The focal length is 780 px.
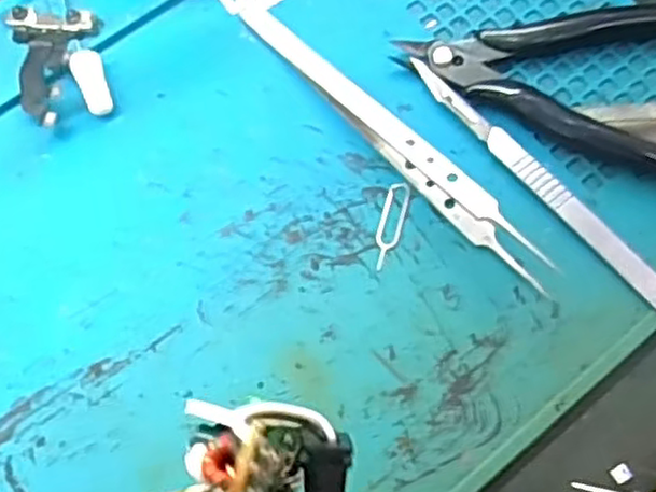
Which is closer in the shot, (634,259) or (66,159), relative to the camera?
(634,259)

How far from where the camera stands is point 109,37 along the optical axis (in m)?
0.30

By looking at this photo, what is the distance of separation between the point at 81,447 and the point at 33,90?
128mm

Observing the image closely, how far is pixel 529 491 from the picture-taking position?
24.0cm

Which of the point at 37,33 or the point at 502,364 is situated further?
the point at 37,33

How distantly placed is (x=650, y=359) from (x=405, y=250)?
0.09m

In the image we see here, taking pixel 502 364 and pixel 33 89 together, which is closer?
pixel 502 364

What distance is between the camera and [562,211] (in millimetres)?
264

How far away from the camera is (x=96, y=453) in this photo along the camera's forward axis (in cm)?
25.2

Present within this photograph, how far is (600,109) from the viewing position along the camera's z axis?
0.910 feet

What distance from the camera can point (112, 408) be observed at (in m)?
0.26

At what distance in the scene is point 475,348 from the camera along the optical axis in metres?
0.25

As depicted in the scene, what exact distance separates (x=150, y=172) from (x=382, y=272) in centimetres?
9.1

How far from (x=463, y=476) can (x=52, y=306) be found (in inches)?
5.72

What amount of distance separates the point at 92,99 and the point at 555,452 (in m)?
0.20

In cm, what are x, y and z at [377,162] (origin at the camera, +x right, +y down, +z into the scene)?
(1.8, -3.0, 27.7)

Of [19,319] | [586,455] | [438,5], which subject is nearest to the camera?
[586,455]

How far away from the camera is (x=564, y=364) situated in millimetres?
248

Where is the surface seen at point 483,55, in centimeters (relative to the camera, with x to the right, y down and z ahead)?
(5.8, -7.0, 28.3)

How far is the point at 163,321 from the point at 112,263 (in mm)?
28

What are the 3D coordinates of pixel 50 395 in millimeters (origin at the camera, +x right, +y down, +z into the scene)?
(-88, 48, 258)

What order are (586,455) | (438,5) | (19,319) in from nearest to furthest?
(586,455) < (19,319) < (438,5)

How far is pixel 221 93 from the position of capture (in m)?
0.29
